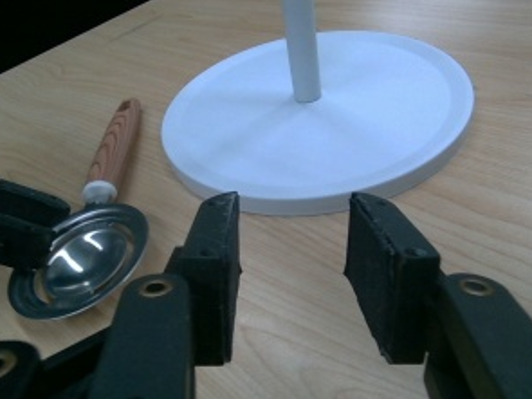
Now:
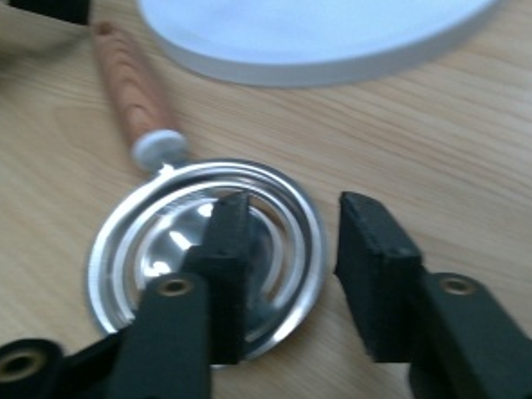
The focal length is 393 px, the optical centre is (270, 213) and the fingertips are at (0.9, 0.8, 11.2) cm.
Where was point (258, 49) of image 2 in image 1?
[253, 183]
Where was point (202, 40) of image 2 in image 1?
[209, 172]
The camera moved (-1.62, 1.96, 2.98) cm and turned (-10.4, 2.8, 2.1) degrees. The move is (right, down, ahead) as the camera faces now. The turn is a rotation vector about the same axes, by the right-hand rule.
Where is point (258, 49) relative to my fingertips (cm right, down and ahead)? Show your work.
In image 1: (253, 183)
Lens distortion: small
With the camera's turn undone = (253, 183) rotated by (10.4, -2.8, -2.1) degrees = (230, 110)
Shift in y = 110 - 49 = 61 px
Pixels from centre = 110 - 213 = -103 px
Depth = (focal length * move down - pixels from centre * move ahead) / shift = (393 * 1.96 - (-103) * 2.98) / 61 = (770.28 - (-306.94)) / 61 = 1077.22 / 61 = 17.7 cm
Right of the camera = (x - centre x) * depth / focal length = (258 - 270) * 17.7 / 393 = -0.5 cm
Down from the camera = (y - centre y) * depth / focal length = (49 - 213) * 17.7 / 393 = -7.4 cm
Offset = (right, down, depth) - fingertips = (-0.5, -7.4, 17.7) - (0.9, 0.8, 11.2) = (-1.4, -8.2, 6.5) cm
Between the fingers? no
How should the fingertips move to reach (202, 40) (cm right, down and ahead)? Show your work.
In image 1: (209, 172)
Lens distortion: small
With the camera's turn undone = (209, 172) rotated by (10.4, -2.8, -2.1) degrees = (184, 100)
Shift in y = 100 - 40 = 60 px
Pixels from centre = 100 - 213 = -113 px
Depth = (focal length * move down - pixels from centre * move ahead) / shift = (393 * 1.96 - (-113) * 2.98) / 60 = (770.28 - (-336.74)) / 60 = 1107.02 / 60 = 18.5 cm
Right of the camera = (x - centre x) * depth / focal length = (202 - 270) * 18.5 / 393 = -3.2 cm
Down from the camera = (y - centre y) * depth / focal length = (40 - 213) * 18.5 / 393 = -8.1 cm
Offset = (right, down, depth) - fingertips = (-3.2, -8.1, 18.5) - (0.9, 0.8, 11.2) = (-4.1, -8.9, 7.3) cm
Between the fingers? no
